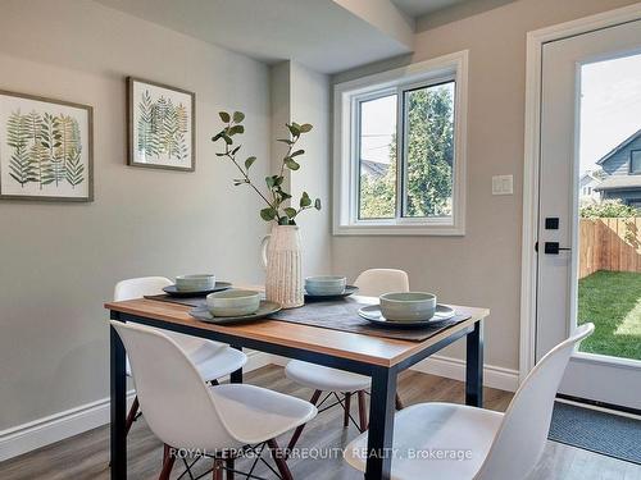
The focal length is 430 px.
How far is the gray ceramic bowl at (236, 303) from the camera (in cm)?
133.8
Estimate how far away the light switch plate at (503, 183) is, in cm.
259.2
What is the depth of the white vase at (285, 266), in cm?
153.3
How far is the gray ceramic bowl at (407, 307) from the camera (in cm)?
120.8
